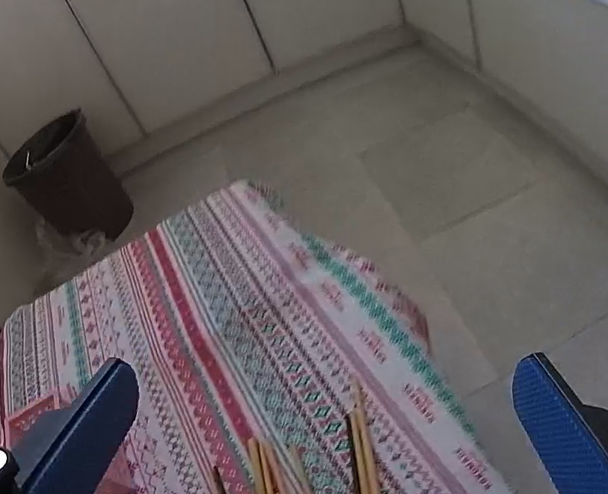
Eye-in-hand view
- distance point (440, 8) to point (41, 314) (centimetres): 100
- the dark bin at pixel (64, 178) distance to camera (centimetres): 93
- nearest to cam (point (440, 8)|point (596, 295)): point (596, 295)
